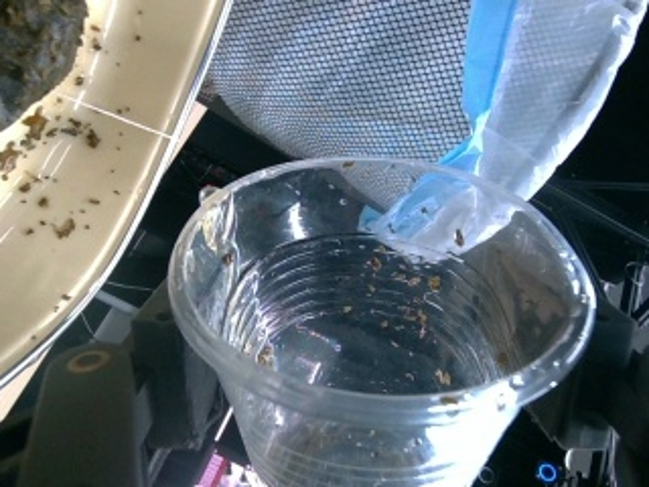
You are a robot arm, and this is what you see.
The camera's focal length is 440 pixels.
what's the real distance point (384, 248) to point (76, 410)
Answer in meters.
Answer:
About 0.098 m
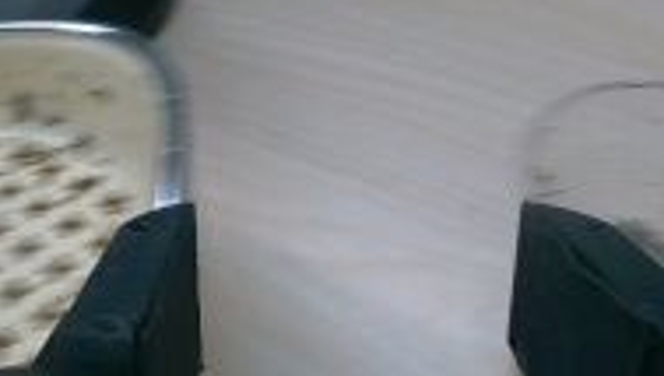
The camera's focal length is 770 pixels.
what's the real distance point (321, 328) to point (254, 223)
Answer in meters.
Answer:
About 0.058 m
